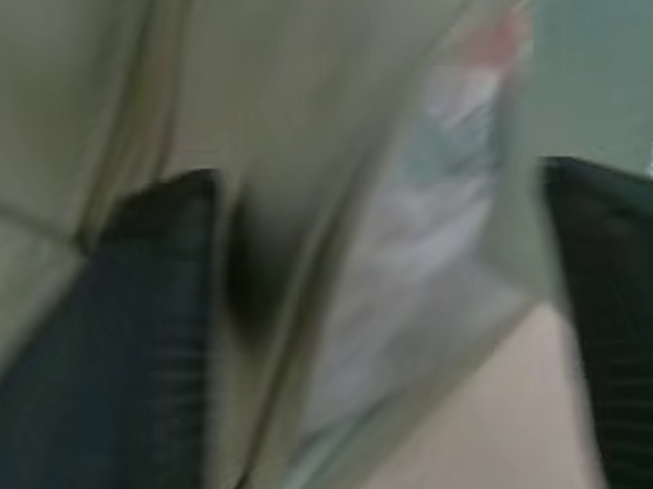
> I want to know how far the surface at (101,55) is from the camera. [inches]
4.5 inches
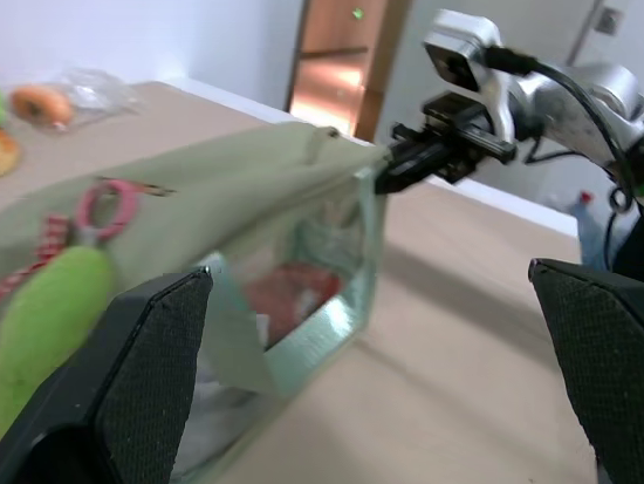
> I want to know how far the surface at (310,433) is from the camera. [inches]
11.0 inches
